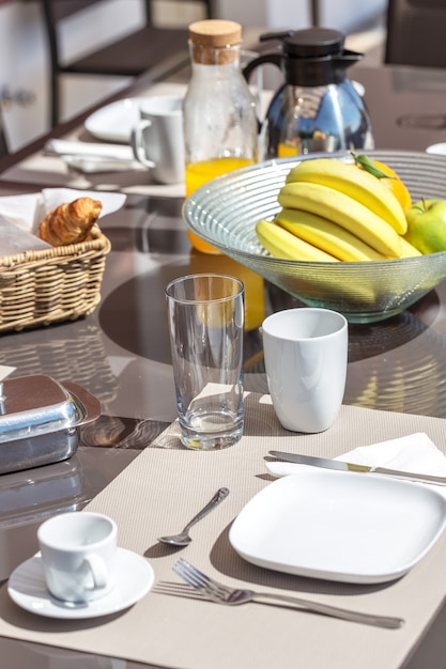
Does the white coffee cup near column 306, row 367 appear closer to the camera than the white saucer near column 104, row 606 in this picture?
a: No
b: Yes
a
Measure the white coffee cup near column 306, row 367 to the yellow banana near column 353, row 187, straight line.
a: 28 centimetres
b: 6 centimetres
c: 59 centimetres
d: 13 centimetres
a
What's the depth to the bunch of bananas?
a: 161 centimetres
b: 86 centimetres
a
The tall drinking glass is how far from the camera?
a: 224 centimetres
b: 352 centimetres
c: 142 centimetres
c
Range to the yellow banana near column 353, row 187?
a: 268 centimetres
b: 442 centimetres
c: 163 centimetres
c
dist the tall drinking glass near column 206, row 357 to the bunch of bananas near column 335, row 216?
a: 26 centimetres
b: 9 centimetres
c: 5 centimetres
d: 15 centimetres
a
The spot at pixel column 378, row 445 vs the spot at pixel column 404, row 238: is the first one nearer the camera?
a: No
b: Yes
b
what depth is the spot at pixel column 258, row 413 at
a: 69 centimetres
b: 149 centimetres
b
